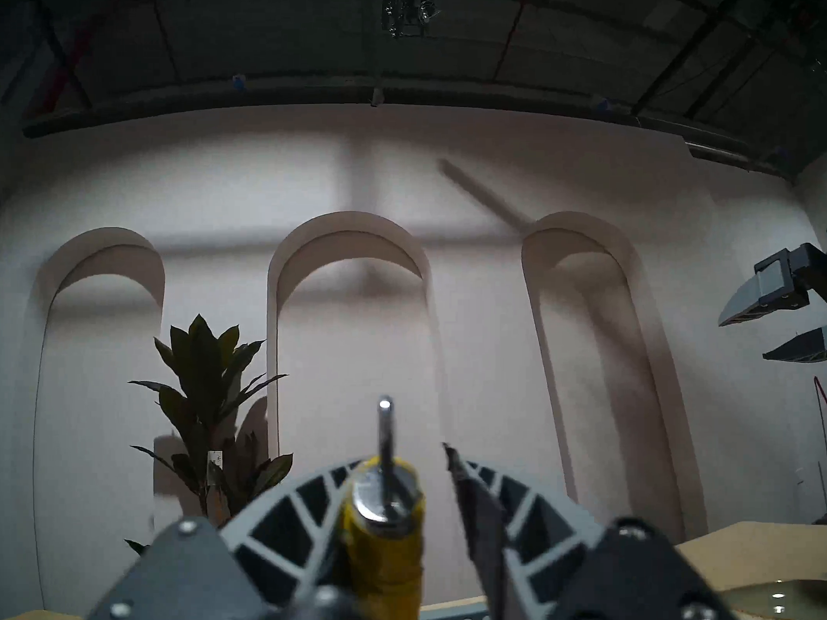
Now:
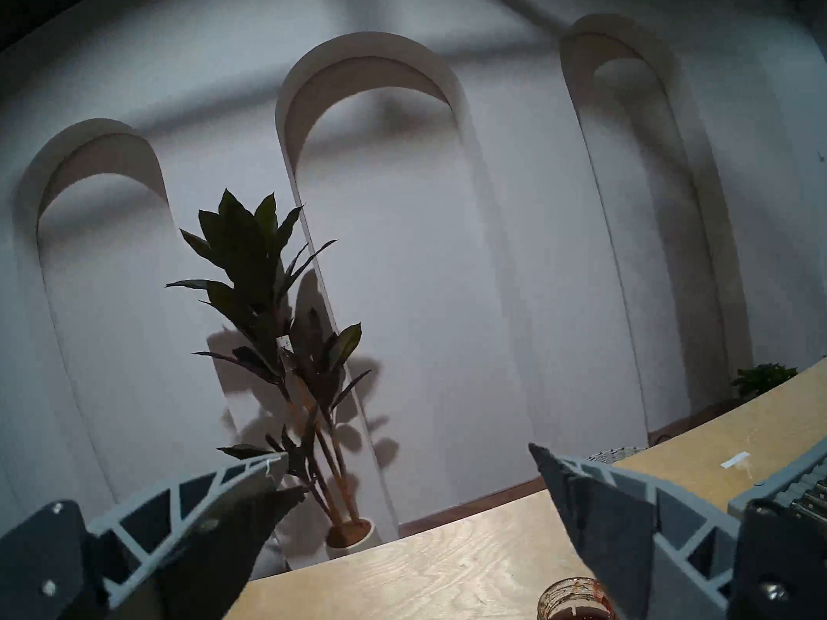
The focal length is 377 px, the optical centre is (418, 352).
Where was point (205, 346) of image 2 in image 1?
[151, 445]
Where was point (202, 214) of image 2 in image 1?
[173, 329]
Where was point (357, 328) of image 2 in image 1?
[289, 458]
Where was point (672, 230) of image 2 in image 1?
[625, 411]
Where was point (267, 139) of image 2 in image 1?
[255, 282]
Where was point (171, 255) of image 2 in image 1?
[150, 357]
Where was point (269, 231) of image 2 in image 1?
[227, 356]
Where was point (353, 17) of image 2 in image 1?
[353, 198]
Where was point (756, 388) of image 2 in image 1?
hidden
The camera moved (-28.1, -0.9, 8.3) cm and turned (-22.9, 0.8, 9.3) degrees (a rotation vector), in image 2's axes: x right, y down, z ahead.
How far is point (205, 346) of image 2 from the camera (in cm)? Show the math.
Same point in image 1: (151, 445)
Lens distortion: too large to triangulate
Depth by eye ≈ 160.4 cm
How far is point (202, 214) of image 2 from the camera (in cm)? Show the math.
Same point in image 1: (173, 329)
Lens distortion: too large to triangulate
Depth by eye ≈ 107.1 cm
